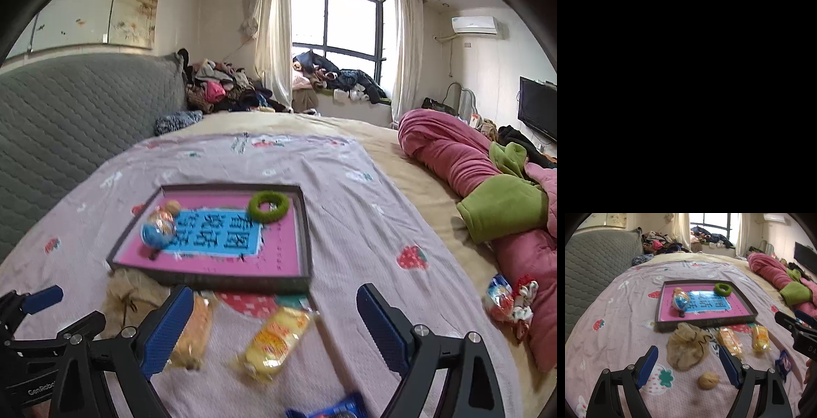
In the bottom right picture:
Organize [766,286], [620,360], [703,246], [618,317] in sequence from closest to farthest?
[620,360], [618,317], [766,286], [703,246]

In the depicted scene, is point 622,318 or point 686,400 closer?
point 686,400

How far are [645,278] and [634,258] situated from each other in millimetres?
822

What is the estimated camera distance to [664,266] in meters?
0.61

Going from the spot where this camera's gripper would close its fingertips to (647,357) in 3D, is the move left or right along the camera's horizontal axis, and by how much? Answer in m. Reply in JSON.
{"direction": "left", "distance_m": 0.043}

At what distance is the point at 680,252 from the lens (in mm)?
1506

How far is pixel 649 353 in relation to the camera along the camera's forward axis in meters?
0.10

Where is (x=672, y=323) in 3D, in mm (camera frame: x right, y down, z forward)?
(-41, 6, 230)

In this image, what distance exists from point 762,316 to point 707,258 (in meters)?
1.03

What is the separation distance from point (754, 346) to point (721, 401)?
14.5 centimetres

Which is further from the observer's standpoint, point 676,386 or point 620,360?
point 620,360

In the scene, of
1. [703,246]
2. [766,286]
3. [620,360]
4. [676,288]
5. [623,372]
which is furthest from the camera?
[703,246]

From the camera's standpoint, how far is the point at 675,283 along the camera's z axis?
38.4 centimetres

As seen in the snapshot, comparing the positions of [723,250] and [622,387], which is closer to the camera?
[622,387]

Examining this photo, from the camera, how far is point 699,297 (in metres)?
0.34

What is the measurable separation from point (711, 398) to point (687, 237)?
8.747 feet

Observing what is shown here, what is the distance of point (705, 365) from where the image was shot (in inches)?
6.97

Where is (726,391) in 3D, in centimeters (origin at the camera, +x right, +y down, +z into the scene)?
(6.7, 12.8, 13.3)

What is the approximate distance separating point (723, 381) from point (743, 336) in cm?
13.5

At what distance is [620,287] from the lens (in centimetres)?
40.3

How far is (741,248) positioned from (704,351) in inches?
123.94

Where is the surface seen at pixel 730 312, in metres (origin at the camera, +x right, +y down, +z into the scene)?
(0.134, -0.029, 0.294)

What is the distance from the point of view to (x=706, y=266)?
2.081ft

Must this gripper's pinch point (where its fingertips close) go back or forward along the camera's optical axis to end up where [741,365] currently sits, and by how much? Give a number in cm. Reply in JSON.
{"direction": "back", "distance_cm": 5.6}

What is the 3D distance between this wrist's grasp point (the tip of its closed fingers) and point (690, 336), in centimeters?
5.0

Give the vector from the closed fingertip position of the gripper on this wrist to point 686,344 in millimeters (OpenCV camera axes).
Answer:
(-5, 8, 50)

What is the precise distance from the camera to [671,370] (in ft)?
0.55
